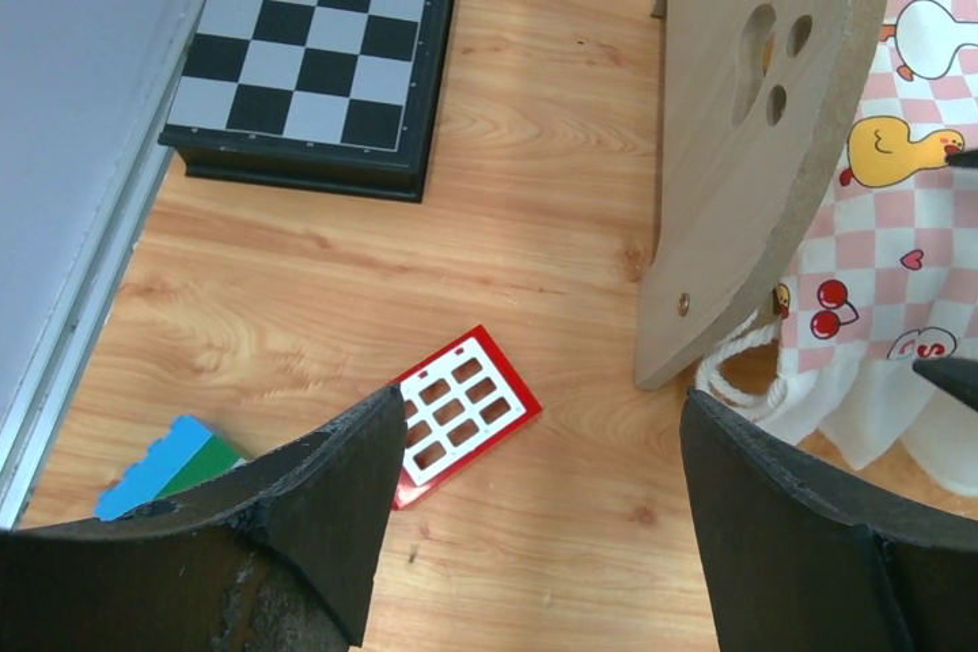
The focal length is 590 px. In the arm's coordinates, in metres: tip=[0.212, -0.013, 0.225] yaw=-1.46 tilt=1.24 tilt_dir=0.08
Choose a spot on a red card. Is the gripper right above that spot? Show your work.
Red card: at (458, 412)
Going straight down, the gripper lands at: (508, 484)
Gap right in the picture ≈ -0.031 m
Gap up in the picture ≈ 0.036 m
Picture right, in the arm's axes = (cos(yaw), sin(yaw)) = (cos(-1.46), sin(-1.46)) = (0.111, -0.994)
Picture up, in the arm's axes = (-sin(yaw), cos(yaw)) = (0.994, 0.111)
Move = gap right × picture right + gap up × picture up = -0.031 × (0.111, -0.994) + 0.036 × (0.994, 0.111) = (0.032, 0.035) m
Goal = tip + move = (0.212, -0.013) + (0.032, 0.035) = (0.244, 0.022) m
Distance to move = √(0.032² + 0.035²) = 0.047 m
Lined up (within 0.02 m)? 0.047 ≥ 0.02, so no
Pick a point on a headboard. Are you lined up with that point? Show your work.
Headboard: at (743, 177)
Going straight down, the gripper lands at: (508, 484)
Gap right in the picture ≈ 0.085 m
Gap up in the picture ≈ 0.108 m
Picture right, in the arm's axes = (cos(yaw), sin(yaw)) = (cos(-1.46), sin(-1.46)) = (0.111, -0.994)
Picture up, in the arm's axes = (-sin(yaw), cos(yaw)) = (0.994, 0.111)
Move = gap right × picture right + gap up × picture up = 0.085 × (0.111, -0.994) + 0.108 × (0.994, 0.111) = (0.117, -0.073) m
Goal = tip + move = (0.212, -0.013) + (0.117, -0.073) = (0.329, -0.086) m
Distance to move = √(0.117² + (-0.073)²) = 0.138 m
Lined up (within 0.02 m)? 0.138 ≥ 0.02, so no
